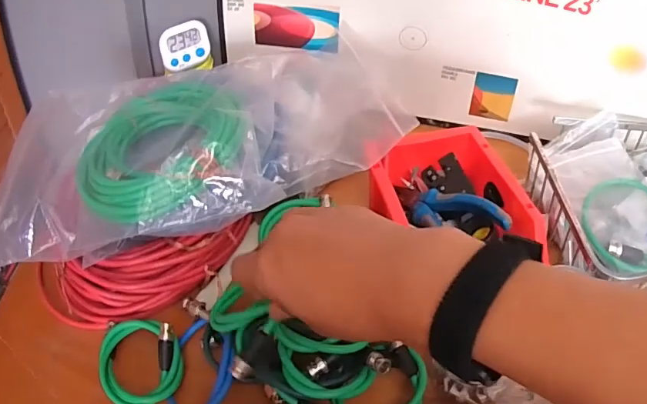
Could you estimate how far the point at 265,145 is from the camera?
1.387ft

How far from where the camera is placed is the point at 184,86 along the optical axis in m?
0.47

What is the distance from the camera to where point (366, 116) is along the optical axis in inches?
21.34

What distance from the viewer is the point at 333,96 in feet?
1.79

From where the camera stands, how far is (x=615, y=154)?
460mm

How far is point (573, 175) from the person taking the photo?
0.44 m

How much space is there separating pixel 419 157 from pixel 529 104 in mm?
178

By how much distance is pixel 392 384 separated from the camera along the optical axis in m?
0.36

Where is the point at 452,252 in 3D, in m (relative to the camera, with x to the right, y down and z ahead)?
(0.059, 0.023, 0.211)

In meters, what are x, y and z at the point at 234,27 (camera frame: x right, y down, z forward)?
(-0.131, -0.219, 0.590)

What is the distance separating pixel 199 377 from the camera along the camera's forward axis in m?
0.38

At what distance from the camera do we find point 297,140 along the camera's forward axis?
1.607 ft

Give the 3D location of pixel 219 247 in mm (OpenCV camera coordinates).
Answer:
(-97, 39, 429)
